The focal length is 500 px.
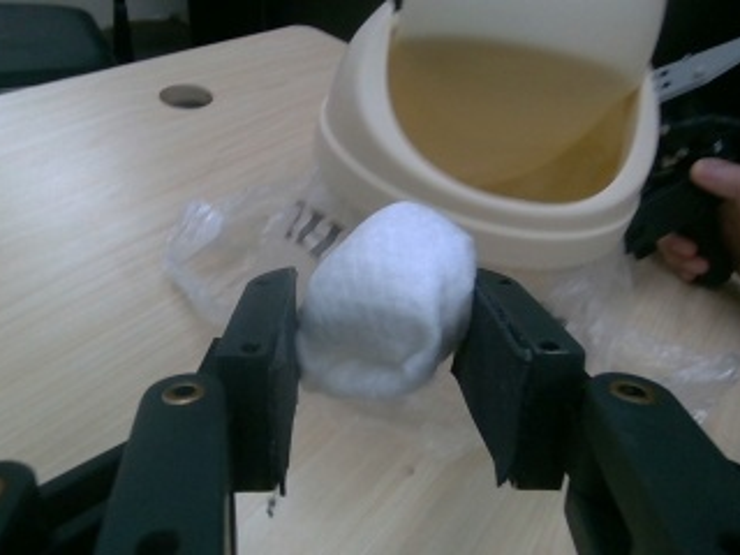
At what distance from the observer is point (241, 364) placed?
7.1cm

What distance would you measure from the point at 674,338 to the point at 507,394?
33.0cm

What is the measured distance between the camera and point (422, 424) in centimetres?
26.3

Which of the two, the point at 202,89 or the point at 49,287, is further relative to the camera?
the point at 202,89

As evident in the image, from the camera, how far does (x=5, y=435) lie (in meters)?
0.217

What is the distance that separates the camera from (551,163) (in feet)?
0.736

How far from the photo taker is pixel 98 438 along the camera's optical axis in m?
0.226

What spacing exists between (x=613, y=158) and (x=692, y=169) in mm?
160

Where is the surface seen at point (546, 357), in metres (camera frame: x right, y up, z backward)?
(0.025, -0.012, -0.075)

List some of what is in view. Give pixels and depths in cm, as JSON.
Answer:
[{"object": "plain tan wall", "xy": [505, 114], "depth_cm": 20.0}]

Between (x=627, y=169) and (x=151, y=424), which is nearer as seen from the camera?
(x=151, y=424)

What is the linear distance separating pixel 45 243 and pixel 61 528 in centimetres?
29.7

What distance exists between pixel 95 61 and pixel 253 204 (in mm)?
868

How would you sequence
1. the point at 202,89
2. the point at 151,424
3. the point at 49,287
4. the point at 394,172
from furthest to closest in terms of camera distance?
the point at 202,89
the point at 49,287
the point at 394,172
the point at 151,424

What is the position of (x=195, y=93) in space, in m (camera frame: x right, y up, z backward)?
(-0.167, 0.176, -0.467)

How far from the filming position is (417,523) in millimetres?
231

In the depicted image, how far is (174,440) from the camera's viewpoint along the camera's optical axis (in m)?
0.059

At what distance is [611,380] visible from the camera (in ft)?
0.245
